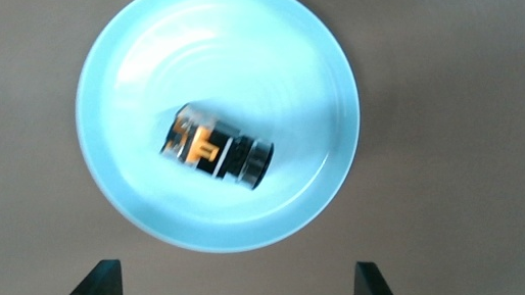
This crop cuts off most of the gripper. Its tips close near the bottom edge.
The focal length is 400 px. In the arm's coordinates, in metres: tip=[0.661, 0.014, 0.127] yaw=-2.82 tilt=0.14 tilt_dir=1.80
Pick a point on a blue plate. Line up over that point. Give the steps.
Blue plate: at (127, 57)
Where the gripper would land: (250, 183)
Offset right in the picture ≈ -0.077 m
Offset up in the picture ≈ 0.090 m
Picture right, in the arm's axes = (cos(yaw), sin(yaw)) = (cos(-2.82), sin(-2.82)) = (-0.949, -0.316)
Picture up, in the arm's axes = (-sin(yaw), cos(yaw)) = (0.316, -0.949)
Move = offset right × picture right + offset up × picture up = -0.077 × (-0.949, -0.316) + 0.090 × (0.316, -0.949) = (0.102, -0.061) m
Goal = tip + move = (0.661, 0.014) + (0.102, -0.061) = (0.763, -0.047) m
Distance to move = √(0.102² + (-0.061)²) = 0.119 m
Lined up to begin with (within 0.02 m)? 0.119 ≥ 0.02, so no
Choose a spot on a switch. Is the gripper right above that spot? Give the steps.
Switch: at (216, 149)
Where the gripper would land: (250, 183)
Offset right in the picture ≈ -0.018 m
Offset up in the picture ≈ 0.034 m
Picture right, in the arm's axes = (cos(yaw), sin(yaw)) = (cos(-2.82), sin(-2.82)) = (-0.949, -0.316)
Picture up, in the arm's axes = (-sin(yaw), cos(yaw)) = (0.316, -0.949)
Move = offset right × picture right + offset up × picture up = -0.018 × (-0.949, -0.316) + 0.034 × (0.316, -0.949) = (0.028, -0.027) m
Goal = tip + move = (0.661, 0.014) + (0.028, -0.027) = (0.689, -0.013) m
Distance to move = √(0.028² + (-0.027)²) = 0.039 m
Lined up (within 0.02 m)? 0.039 ≥ 0.02, so no
